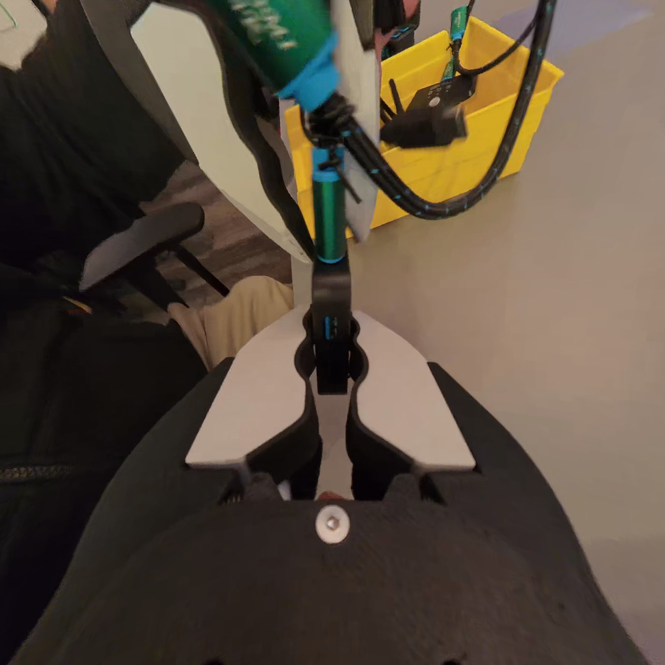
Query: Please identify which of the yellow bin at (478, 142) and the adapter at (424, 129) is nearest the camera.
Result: the adapter
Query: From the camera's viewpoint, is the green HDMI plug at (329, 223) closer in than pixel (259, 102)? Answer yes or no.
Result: yes
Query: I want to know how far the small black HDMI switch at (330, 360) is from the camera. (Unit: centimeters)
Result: ~10.9 cm
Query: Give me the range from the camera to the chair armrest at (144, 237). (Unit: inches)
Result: ~17.3 in
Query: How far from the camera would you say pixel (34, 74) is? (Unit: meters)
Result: ~0.233 m
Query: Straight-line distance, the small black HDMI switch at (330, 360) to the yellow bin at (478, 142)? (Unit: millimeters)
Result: ~337 mm
